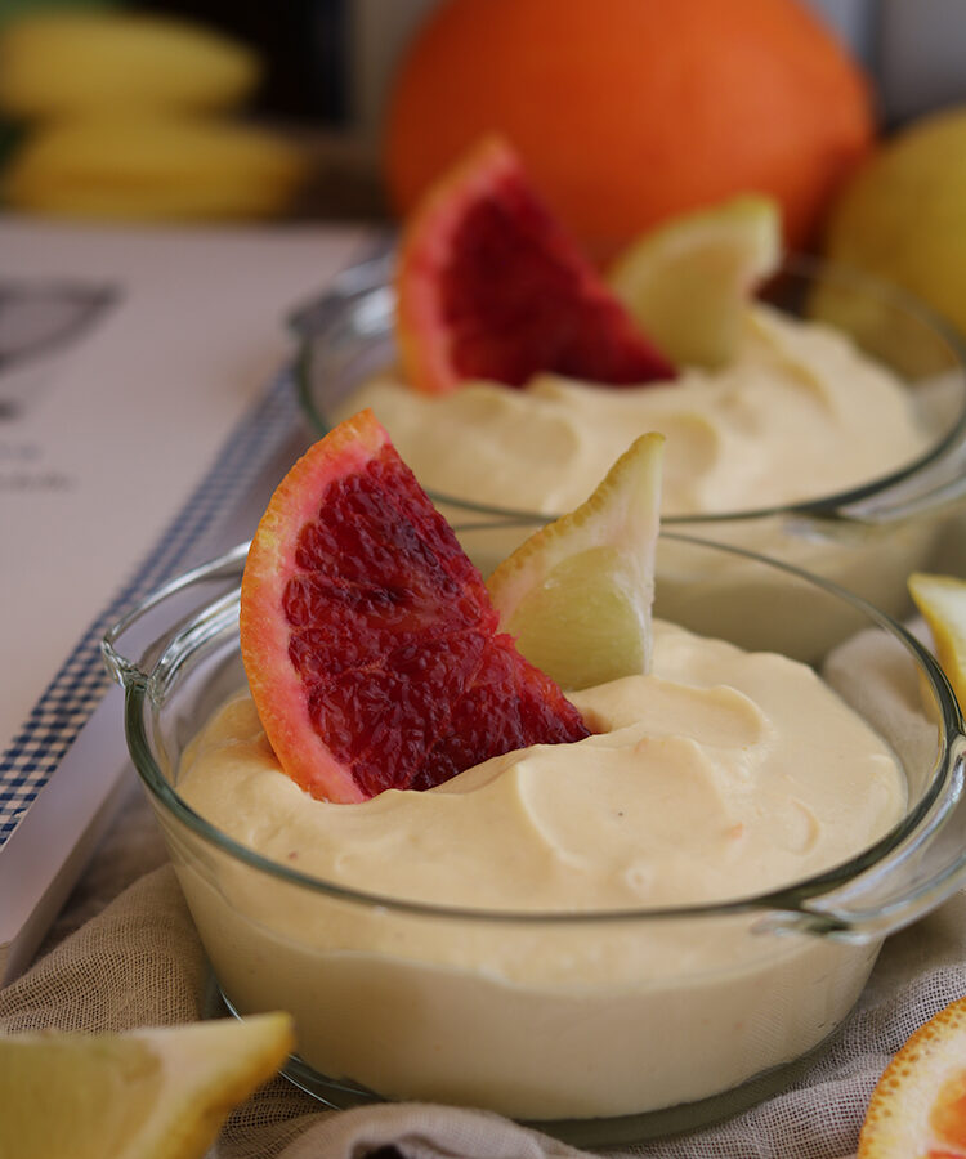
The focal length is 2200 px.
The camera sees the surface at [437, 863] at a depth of 11.9 in.
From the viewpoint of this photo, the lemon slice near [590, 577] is 13.5 in away.
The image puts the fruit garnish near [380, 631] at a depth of 13.2 in.
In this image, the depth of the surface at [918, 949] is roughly 13.7 in.
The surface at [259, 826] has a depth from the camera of 12.4 in.
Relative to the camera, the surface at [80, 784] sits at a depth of 14.1 in.
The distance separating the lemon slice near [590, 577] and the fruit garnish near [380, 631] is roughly 1.4 in.
